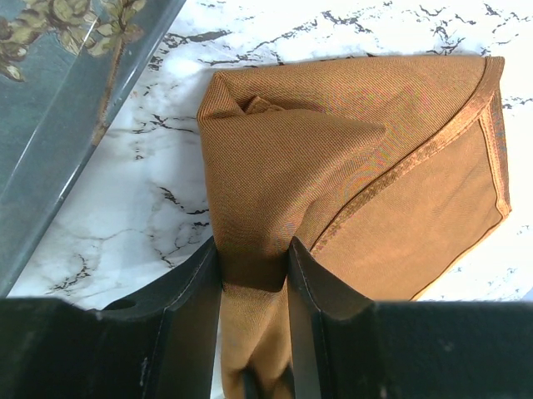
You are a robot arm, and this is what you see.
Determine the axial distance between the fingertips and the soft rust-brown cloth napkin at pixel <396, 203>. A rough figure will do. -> I'd say 4 cm.
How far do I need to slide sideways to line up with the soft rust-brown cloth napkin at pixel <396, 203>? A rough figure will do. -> 8 cm to the right.
